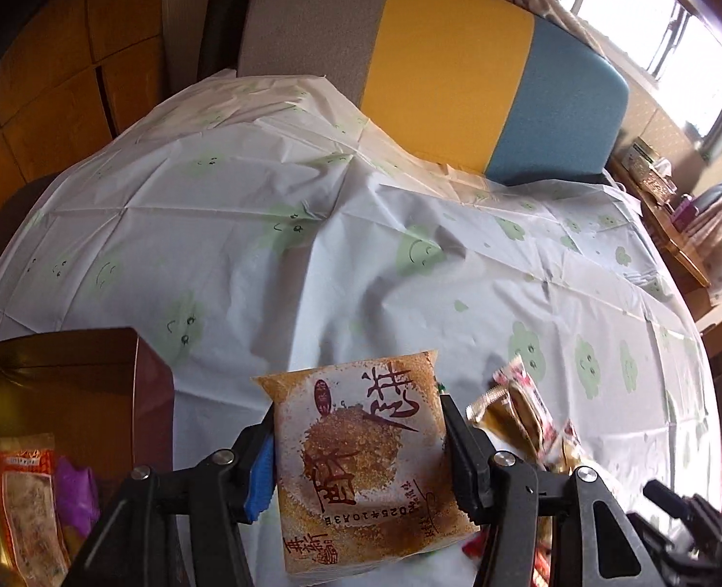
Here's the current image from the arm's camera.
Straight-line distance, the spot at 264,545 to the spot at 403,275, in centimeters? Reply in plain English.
The spot at 264,545 and the spot at 403,275 sit about 22.2 cm from each other.

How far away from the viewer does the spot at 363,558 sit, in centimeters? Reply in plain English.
The range from the camera to the spot at 363,558 is 6.6 cm.

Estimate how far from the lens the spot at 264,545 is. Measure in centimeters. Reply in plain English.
The spot at 264,545 lies at roughly 12.2 cm from the camera.

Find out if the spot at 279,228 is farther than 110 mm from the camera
Yes

